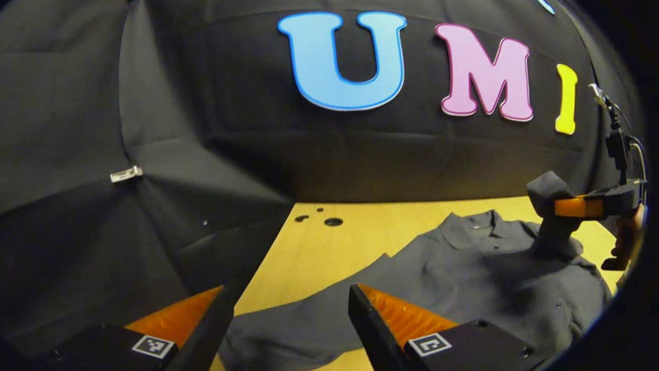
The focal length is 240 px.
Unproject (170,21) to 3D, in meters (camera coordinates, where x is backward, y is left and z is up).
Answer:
(-0.420, 0.429, 0.550)

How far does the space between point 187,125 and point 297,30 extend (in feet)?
1.397

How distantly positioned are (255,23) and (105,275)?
808mm

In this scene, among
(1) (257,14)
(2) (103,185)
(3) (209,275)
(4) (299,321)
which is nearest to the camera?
(4) (299,321)

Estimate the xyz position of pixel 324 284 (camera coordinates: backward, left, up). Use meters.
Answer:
(-0.412, 0.003, -0.207)

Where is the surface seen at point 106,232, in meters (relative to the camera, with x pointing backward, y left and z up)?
(-0.358, 0.496, -0.127)

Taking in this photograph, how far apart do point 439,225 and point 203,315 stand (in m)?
0.629

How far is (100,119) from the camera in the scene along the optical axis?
0.345m

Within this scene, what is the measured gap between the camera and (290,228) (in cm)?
62.1

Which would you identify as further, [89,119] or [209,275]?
[209,275]

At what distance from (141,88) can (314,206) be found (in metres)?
0.654

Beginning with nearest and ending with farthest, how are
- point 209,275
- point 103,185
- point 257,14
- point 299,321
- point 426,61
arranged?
point 299,321
point 103,185
point 257,14
point 426,61
point 209,275

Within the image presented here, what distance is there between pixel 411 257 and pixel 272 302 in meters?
0.295

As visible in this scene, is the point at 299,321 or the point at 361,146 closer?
the point at 299,321

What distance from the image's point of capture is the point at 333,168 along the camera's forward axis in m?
0.688

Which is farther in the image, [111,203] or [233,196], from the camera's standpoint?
[233,196]

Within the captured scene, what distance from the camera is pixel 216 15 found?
1.464ft

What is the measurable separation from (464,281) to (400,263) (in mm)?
145

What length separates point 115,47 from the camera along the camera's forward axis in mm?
331

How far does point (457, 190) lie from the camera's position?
2.368ft

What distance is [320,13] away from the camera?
0.470 metres

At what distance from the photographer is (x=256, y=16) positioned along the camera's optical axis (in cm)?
46.3

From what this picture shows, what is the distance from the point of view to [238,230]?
27.74 inches
